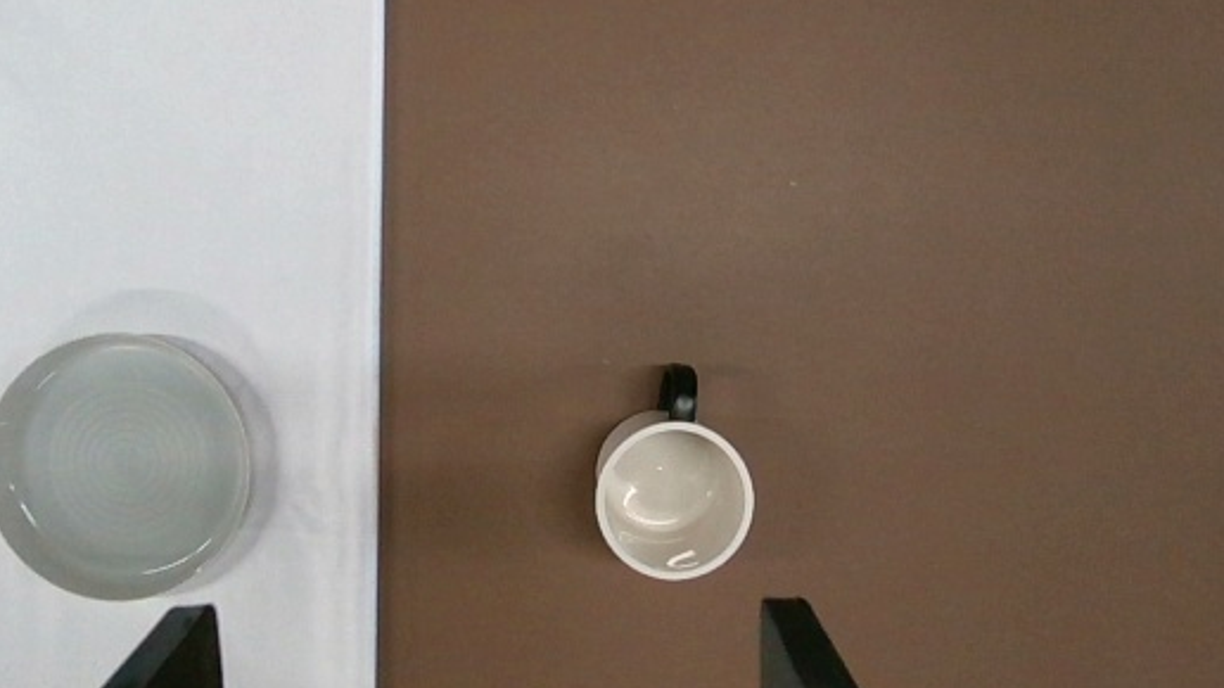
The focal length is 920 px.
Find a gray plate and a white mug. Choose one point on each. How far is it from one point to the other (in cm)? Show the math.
Gray plate: pixel (119, 466), depth ≈ 63.7 cm
White mug: pixel (674, 494), depth ≈ 63.0 cm
Difference across the image ≈ 38.6 cm
Depth difference = 63.7 - 63.0 = 0.7 cm
Distance = √(difference across the image² + depth difference²) = √(38.6² + 0.7²) = 38.6 cm
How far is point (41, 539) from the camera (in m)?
0.64
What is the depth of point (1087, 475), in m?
0.63
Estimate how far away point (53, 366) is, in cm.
63.7
